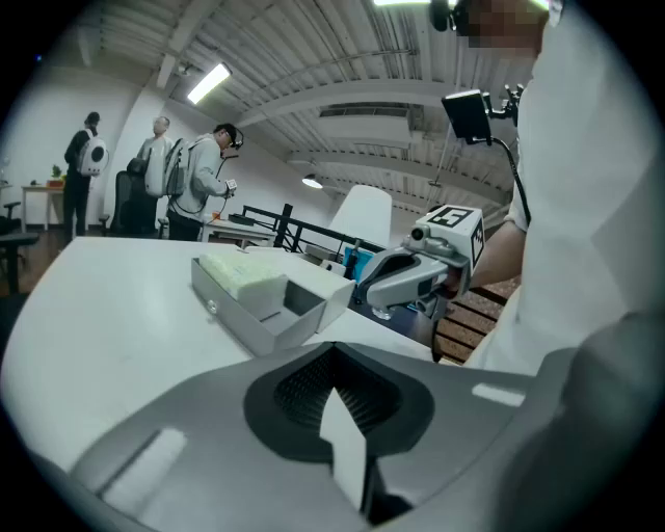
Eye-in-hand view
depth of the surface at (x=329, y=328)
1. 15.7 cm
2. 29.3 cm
2
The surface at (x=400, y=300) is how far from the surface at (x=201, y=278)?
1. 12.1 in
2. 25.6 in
1
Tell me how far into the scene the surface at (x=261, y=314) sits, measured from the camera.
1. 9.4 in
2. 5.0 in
1
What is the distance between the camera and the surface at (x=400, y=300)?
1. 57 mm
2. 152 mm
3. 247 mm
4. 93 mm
2
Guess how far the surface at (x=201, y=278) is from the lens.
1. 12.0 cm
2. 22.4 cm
2
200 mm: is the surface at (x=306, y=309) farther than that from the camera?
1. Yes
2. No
1
